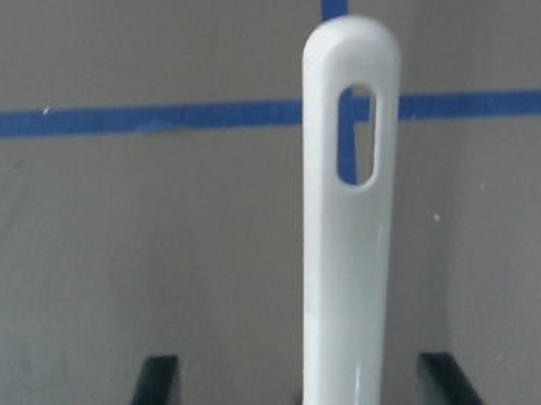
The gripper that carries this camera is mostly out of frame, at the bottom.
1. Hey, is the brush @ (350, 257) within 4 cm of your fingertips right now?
Nope.
